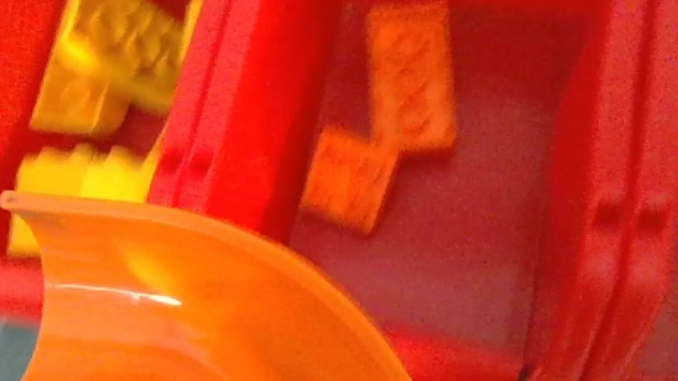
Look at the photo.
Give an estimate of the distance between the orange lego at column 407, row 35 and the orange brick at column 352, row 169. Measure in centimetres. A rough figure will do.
I'd say 6 cm.
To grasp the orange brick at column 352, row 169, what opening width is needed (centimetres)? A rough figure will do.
It measures about 3 cm.
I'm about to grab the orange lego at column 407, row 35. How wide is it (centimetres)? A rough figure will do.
Around 3 cm across.
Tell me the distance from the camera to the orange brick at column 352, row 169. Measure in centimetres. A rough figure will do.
Close to 23 cm.
